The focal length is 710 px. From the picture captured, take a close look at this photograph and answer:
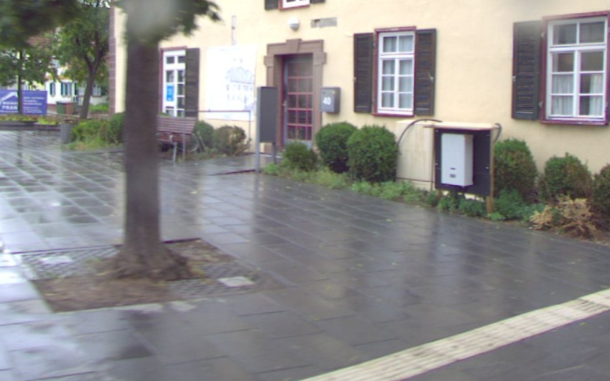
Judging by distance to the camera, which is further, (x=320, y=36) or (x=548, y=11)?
(x=320, y=36)

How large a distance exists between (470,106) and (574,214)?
345cm

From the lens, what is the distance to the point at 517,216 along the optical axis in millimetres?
10277

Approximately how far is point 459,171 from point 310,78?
234 inches

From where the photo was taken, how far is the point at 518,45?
11.4 meters

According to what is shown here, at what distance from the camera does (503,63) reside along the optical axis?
11.7 m

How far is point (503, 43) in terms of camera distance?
1171 cm

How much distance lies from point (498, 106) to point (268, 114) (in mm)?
4192

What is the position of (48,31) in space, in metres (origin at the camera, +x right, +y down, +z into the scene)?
(-1.85, -1.11, 4.94)

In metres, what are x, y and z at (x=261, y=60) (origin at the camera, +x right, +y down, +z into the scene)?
(-1.02, -2.90, 16.25)

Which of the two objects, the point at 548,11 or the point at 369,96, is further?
the point at 369,96

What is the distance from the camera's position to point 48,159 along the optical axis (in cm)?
1504

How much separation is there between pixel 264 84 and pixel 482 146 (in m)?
4.75

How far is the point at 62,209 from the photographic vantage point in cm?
896

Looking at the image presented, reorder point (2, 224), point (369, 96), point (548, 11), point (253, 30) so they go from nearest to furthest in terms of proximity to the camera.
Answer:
point (2, 224)
point (548, 11)
point (369, 96)
point (253, 30)

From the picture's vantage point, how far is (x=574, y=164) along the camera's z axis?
1017 cm

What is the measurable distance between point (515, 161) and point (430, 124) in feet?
6.42

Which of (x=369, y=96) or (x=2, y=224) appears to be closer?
(x=2, y=224)

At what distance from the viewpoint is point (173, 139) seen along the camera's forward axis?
1536 cm

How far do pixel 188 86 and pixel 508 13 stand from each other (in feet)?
30.7

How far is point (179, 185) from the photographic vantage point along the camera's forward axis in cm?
1131

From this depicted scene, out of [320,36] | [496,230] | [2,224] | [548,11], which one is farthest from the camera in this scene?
[320,36]

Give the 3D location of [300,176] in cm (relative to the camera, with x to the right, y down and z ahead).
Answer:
(-10, -24, 1277)
